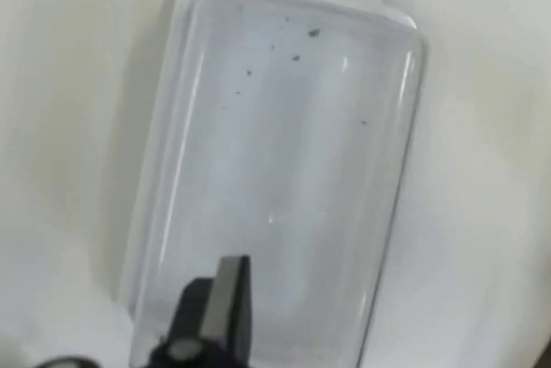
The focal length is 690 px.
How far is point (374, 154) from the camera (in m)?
0.30
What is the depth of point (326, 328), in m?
0.31
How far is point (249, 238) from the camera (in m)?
0.30
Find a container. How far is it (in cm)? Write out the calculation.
Location: (295, 57)
Endpoints: (147, 146), (395, 196)
Size in pixels = √((395 - 147)² + (196 - 146)²) = 253 px
Physical size ≈ 11.1 cm
Depth = focal length · physical size / size in pixels = 690 · 11.1 / 253 = 30.3 cm
